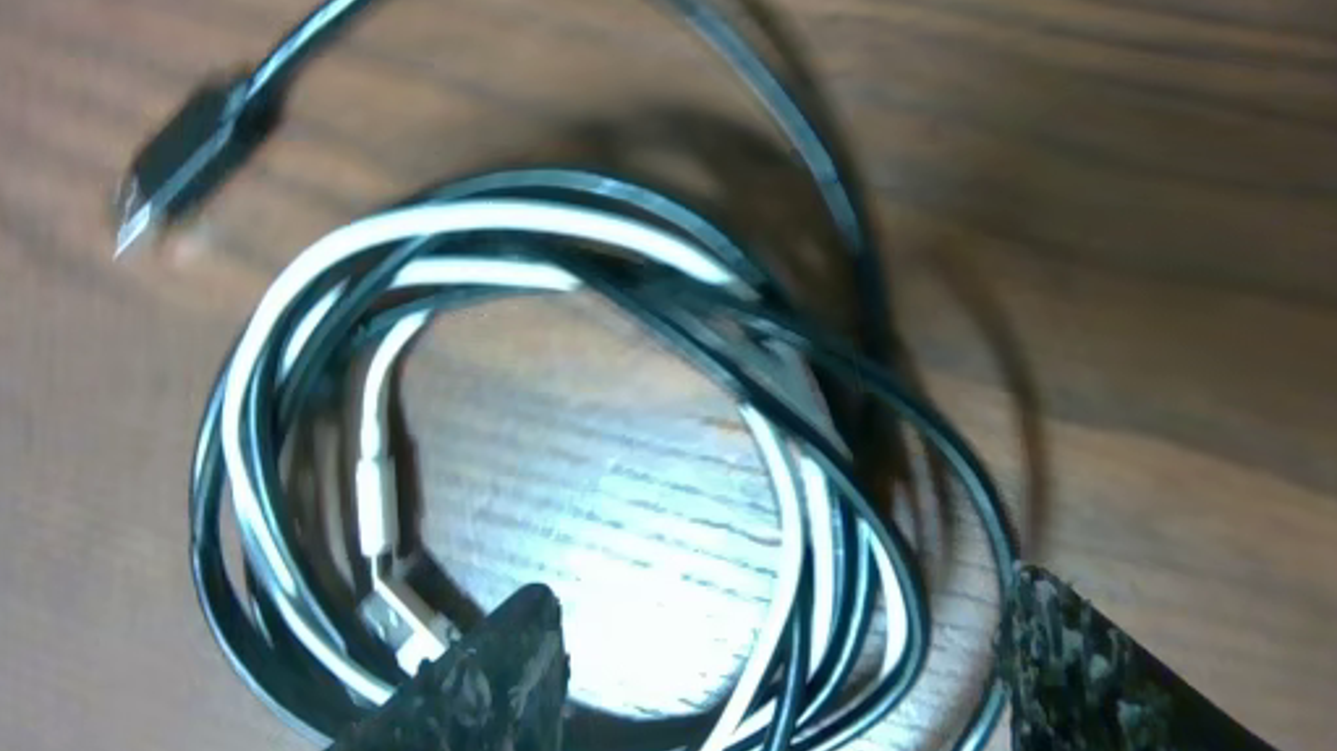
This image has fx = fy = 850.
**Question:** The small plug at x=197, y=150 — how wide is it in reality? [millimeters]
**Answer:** 17 millimeters

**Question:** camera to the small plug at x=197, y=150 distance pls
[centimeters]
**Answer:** 17.1 centimeters

